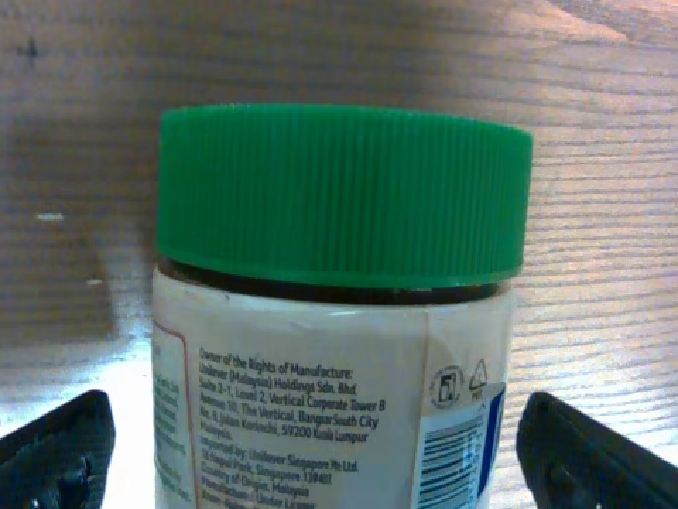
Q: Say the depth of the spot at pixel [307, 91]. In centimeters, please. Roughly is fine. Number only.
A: 11
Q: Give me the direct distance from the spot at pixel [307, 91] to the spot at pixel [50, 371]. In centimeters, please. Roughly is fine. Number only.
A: 9
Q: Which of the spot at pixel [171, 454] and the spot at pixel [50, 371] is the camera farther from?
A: spot at pixel [50, 371]
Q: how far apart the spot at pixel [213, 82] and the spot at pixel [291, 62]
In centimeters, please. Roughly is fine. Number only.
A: 2
